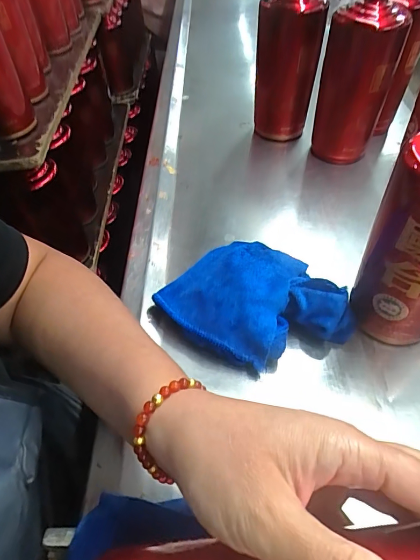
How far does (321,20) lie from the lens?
0.416m

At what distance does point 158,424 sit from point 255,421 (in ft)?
0.162

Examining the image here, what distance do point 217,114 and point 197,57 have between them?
221 mm

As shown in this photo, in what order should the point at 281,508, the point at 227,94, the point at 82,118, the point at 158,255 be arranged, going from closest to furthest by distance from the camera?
the point at 281,508 < the point at 158,255 < the point at 82,118 < the point at 227,94

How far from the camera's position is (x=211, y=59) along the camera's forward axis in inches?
40.86

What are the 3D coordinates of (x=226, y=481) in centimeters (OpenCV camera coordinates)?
(0.7, 8.2, 15.6)

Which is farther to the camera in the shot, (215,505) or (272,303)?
(272,303)

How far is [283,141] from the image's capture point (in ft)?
1.825

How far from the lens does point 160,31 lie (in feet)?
3.855

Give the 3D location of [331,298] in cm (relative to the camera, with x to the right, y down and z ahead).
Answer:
(10.5, 1.6, 33.3)

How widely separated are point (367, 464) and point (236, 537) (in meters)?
0.061

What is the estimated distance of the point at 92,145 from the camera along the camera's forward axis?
2.511 feet

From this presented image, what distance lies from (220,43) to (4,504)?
39.99 inches

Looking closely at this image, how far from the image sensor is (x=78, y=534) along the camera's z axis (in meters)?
0.229

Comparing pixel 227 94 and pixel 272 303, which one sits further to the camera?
pixel 227 94

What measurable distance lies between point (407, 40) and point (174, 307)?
16.39 inches

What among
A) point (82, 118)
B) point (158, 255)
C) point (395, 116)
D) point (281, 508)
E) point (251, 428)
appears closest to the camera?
point (281, 508)

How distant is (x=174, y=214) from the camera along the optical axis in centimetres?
47.4

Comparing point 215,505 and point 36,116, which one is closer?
point 215,505

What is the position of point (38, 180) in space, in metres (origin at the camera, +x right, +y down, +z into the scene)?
(-0.228, -0.133, 0.514)

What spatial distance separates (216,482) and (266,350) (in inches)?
6.62

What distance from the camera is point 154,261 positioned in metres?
0.418

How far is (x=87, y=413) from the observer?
416 mm
